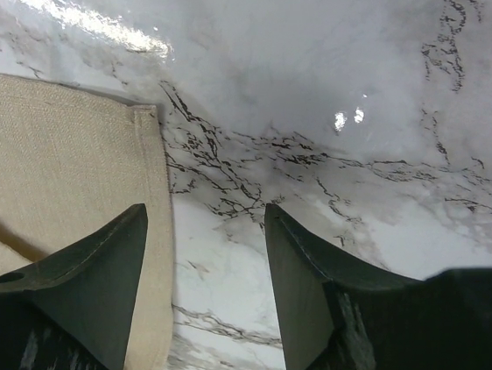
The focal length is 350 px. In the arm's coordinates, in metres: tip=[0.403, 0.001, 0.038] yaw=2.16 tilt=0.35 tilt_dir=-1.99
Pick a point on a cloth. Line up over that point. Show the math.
Cloth: pixel (42, 162)
Spot straight below the gripper: (214, 181)
Offset right in the image ≈ -0.094 m
Offset up in the image ≈ 0.000 m
Image right, in the arm's axes = (cos(yaw), sin(yaw)) = (cos(2.16), sin(2.16)) = (-0.556, 0.831)
Image up, in the arm's axes = (-sin(yaw), cos(yaw)) = (-0.831, -0.556)
Move = offset right × image right + offset up × image up = -0.094 × (-0.556, 0.831) + 0.000 × (-0.831, -0.556) = (0.052, -0.078) m
Goal = tip + move = (0.403, 0.001) + (0.052, -0.078) = (0.455, -0.077) m
Distance to move = √(0.052² + (-0.078)²) = 0.094 m
Lined up already (within 0.02 m)? 0.094 ≥ 0.02, so no
